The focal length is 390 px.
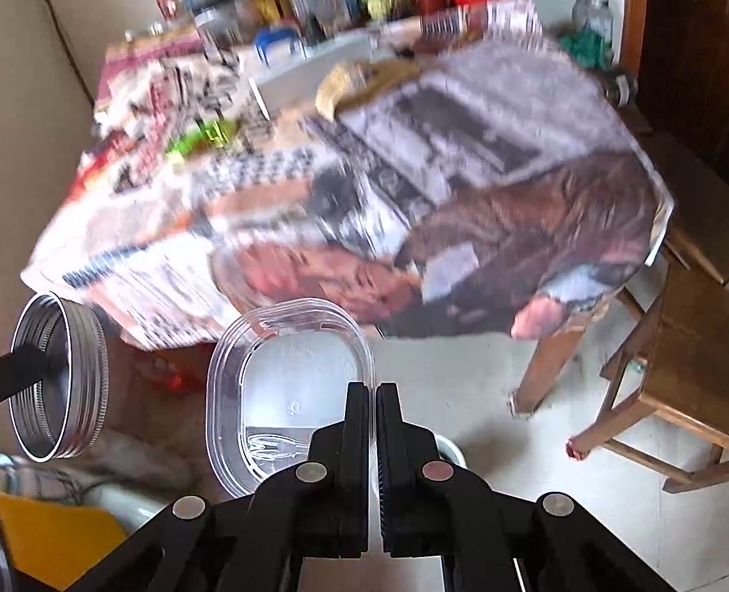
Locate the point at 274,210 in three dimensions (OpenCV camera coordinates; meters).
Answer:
(-0.076, -0.072, 0.313)

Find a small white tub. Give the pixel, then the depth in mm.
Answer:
[454, 449], 686 mm

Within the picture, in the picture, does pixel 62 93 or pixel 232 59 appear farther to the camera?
pixel 62 93

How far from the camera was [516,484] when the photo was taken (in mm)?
768

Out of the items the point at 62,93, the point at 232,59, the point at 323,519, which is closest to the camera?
the point at 323,519

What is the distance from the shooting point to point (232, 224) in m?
0.318

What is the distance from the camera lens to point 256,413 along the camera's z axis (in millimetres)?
139

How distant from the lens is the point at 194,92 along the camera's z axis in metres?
0.536

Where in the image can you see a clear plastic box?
[291,380]

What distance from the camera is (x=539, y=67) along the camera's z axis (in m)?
0.362

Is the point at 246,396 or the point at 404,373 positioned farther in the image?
the point at 404,373

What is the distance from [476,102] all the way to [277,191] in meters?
0.213

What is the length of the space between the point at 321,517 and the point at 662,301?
617 millimetres

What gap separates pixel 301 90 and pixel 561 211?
0.325 m

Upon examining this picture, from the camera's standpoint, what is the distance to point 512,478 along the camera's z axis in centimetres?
77.8

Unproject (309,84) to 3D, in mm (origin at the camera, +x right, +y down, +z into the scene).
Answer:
(-66, -253, 407)

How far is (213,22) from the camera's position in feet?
1.556

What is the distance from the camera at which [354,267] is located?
0.325 meters

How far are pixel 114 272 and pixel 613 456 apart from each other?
1042 millimetres
